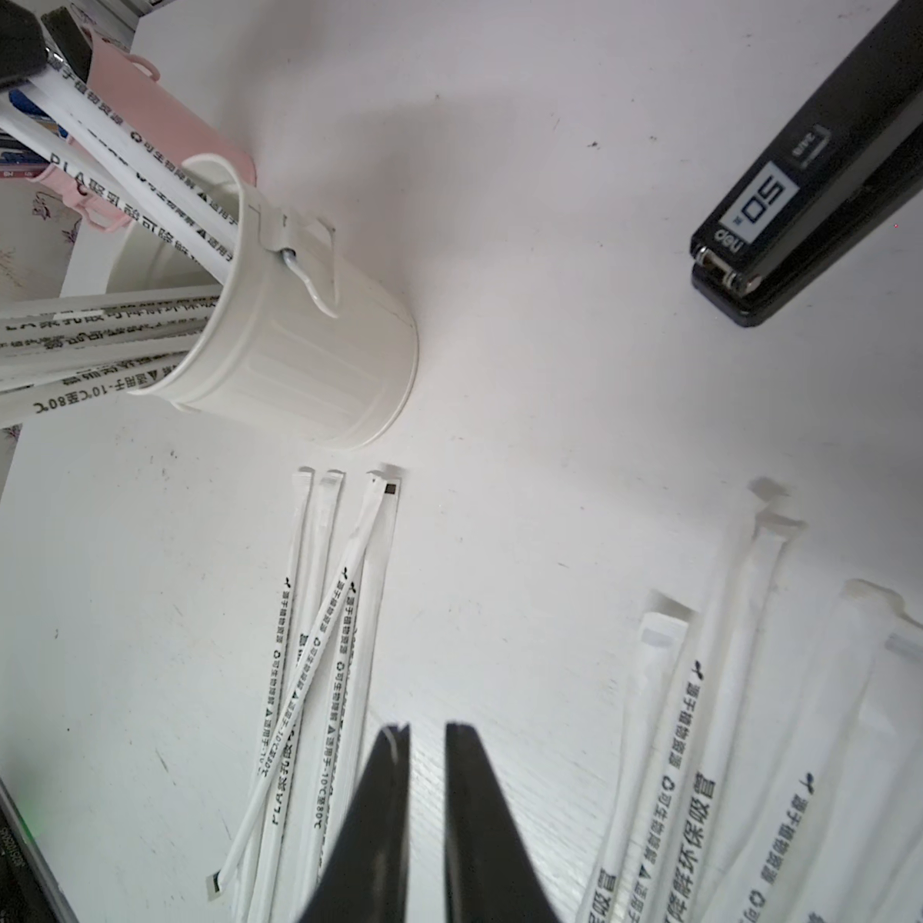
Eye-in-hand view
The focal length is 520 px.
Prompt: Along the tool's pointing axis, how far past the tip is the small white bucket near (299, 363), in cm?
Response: 14.5 centimetres.

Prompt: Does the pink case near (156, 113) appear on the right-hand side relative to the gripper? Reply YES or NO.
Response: NO.

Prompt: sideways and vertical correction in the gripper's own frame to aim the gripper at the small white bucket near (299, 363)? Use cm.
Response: Left by 5.0 centimetres / up by 2.5 centimetres.

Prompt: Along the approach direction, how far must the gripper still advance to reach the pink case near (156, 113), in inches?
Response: 12.6 inches.

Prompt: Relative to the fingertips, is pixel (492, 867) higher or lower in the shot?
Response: Lower.

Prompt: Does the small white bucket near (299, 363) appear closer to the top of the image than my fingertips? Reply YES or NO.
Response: YES.

